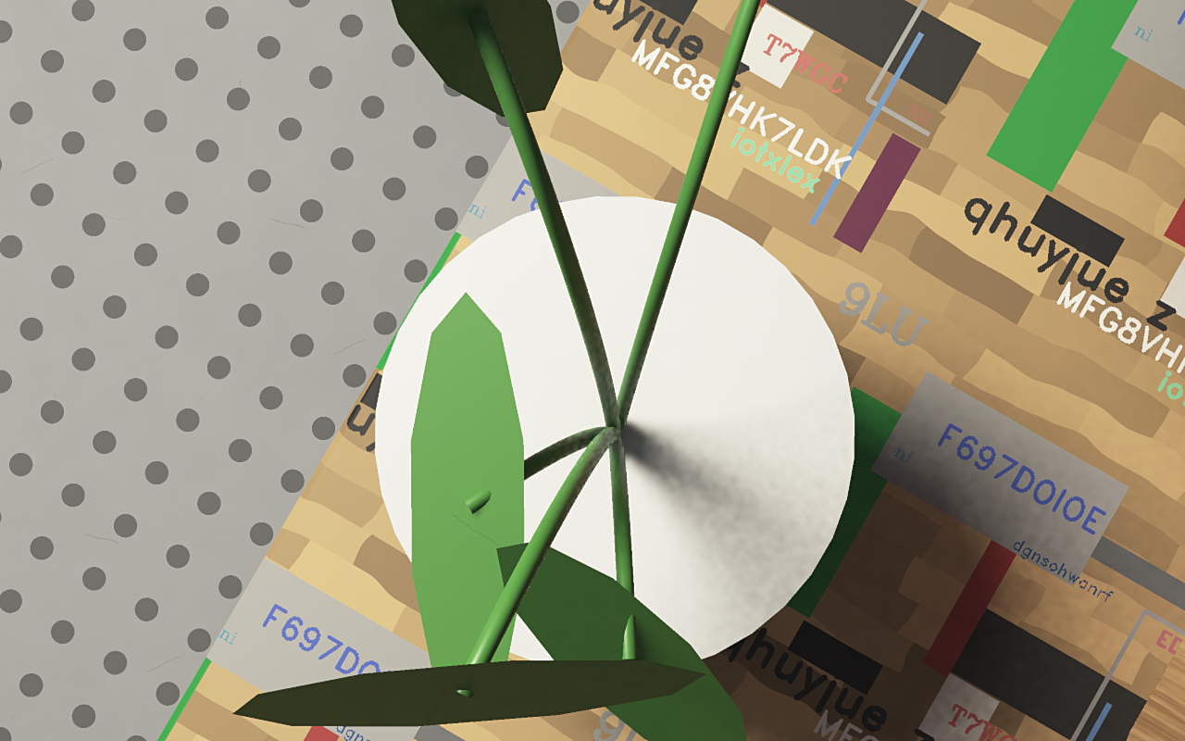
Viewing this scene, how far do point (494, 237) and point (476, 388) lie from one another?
140 mm

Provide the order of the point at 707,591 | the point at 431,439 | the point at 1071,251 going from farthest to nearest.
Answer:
1. the point at 1071,251
2. the point at 707,591
3. the point at 431,439

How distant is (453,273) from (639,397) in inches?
2.38

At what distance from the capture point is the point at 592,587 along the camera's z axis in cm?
57.2

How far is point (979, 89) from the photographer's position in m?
0.814

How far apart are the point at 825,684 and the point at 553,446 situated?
248mm

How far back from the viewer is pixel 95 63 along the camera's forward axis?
1423 millimetres

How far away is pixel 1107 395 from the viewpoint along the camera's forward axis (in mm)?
806

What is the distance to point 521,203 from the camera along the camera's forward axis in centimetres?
81.1

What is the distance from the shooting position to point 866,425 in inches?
31.72

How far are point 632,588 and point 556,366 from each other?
121 mm

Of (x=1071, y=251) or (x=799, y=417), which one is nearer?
(x=799, y=417)

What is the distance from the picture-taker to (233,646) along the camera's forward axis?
0.801 meters

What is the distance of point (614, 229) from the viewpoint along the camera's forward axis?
27.31 inches

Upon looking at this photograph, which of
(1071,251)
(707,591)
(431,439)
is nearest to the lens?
(431,439)

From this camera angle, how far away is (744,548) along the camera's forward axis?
2.254 feet

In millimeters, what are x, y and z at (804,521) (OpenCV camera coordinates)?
(57, 40, 687)

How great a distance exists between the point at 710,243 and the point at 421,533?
0.540ft

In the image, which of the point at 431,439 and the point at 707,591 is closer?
the point at 431,439

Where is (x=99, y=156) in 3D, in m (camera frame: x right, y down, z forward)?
(-0.272, -0.118, 1.419)

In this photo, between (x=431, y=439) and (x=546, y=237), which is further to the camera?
(x=546, y=237)

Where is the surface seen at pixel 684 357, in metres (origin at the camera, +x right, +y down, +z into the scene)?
(0.025, -0.004, 0.691)

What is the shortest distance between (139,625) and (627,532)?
33.52 inches
